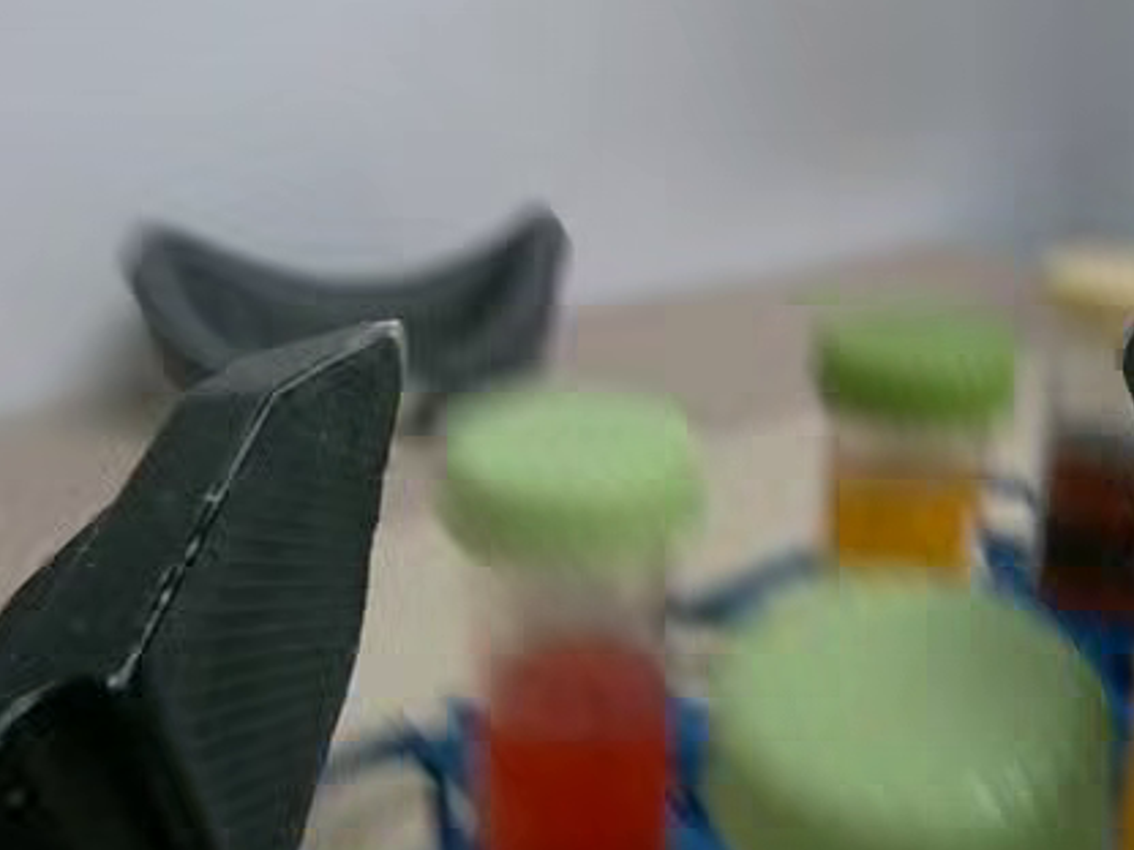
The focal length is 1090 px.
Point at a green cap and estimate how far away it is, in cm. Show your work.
Pixel: (911, 731)
Endpoints: (712, 745), (1110, 745)
Size in the image = 1110 − 712 = 398 px
True size ≈ 3.6 cm
Depth = focal length × true size / size in the image = 1090 × 3.6 / 398 = 9.9 cm
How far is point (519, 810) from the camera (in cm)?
14.4
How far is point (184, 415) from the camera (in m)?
0.072
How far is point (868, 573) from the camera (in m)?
0.186
